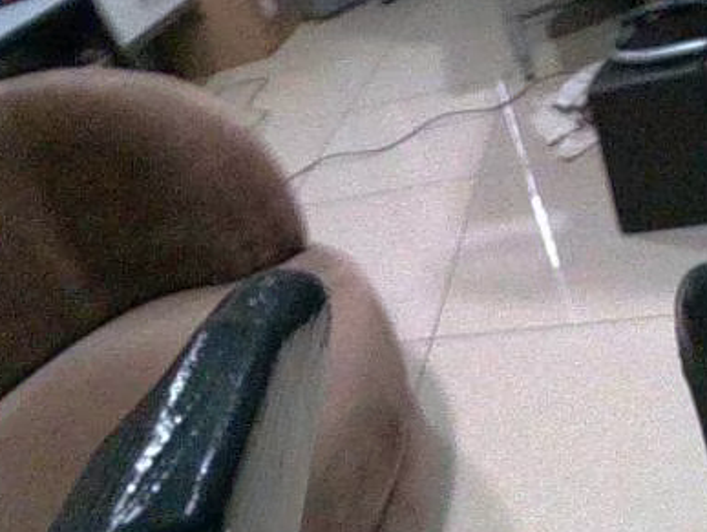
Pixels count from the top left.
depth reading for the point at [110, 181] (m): 0.99
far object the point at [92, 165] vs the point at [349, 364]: point at [92, 165]
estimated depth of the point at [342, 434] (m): 0.78
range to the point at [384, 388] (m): 0.85
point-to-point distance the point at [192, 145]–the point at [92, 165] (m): 0.14
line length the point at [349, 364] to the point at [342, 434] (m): 0.08
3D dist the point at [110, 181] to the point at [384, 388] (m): 0.44
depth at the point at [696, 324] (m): 0.09
